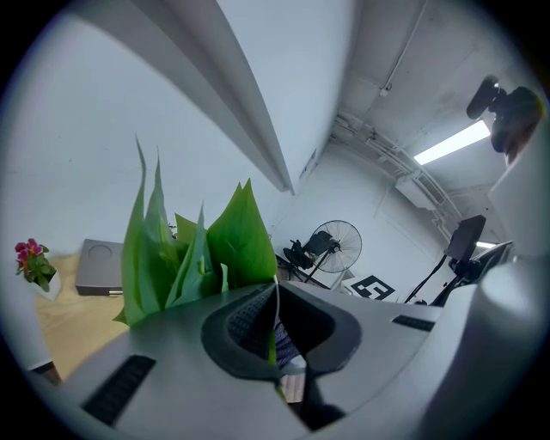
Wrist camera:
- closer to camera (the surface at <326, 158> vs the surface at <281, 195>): surface at <281, 195>
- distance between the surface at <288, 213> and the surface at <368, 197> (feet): 5.8
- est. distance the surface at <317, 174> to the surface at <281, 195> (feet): 3.4
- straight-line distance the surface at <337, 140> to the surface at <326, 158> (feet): 1.6
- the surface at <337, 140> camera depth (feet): 8.0
